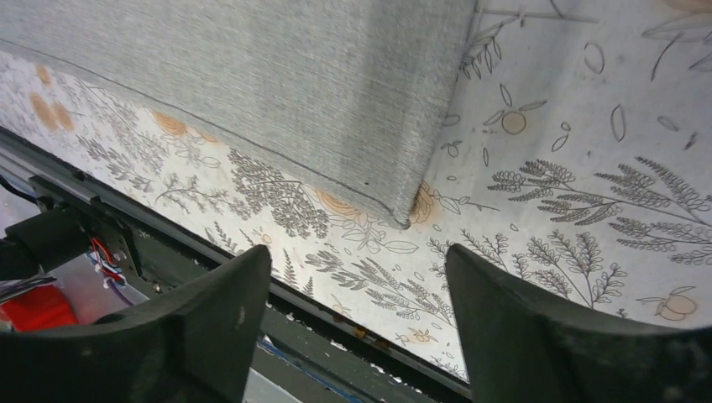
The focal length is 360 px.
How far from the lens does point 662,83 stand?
116 mm

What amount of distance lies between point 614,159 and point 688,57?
3.7cm

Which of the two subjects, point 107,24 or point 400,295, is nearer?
point 400,295

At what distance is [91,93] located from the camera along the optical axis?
0.300 m

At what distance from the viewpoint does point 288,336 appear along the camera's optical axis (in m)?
0.322

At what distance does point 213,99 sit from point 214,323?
175 mm

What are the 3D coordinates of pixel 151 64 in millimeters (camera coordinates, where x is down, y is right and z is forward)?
(-95, -140, 241)

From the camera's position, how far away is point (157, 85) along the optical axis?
0.815 feet

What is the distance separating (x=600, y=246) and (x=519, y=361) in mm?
97

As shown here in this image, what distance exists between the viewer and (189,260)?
0.348 metres

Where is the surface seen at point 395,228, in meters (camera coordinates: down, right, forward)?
(0.013, 0.020, 0.201)

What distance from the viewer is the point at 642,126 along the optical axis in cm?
12.4

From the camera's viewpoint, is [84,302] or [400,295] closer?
[400,295]

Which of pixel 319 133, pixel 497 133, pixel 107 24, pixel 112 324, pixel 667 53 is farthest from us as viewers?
pixel 107 24

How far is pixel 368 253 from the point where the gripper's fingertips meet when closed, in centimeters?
7.3

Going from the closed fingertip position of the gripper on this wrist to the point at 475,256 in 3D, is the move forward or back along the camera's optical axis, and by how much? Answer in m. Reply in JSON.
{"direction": "back", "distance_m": 0.027}

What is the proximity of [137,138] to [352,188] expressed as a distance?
207mm

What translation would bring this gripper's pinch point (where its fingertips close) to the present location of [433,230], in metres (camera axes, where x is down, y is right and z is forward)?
(-0.005, 0.039, 0.040)

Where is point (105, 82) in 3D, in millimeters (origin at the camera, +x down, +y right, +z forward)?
(-96, -198, 280)

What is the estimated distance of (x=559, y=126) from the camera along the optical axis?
0.137 metres

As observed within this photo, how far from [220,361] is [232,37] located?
0.170m

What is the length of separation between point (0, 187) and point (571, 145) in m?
0.762

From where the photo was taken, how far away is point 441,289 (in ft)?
0.672

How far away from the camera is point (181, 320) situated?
0.248ft

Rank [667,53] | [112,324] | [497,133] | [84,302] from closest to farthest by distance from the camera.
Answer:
[112,324] < [667,53] < [497,133] < [84,302]

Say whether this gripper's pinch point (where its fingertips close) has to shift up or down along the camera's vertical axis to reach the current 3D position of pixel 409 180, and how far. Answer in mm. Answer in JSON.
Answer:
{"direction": "up", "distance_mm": 31}

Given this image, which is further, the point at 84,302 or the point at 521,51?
the point at 84,302
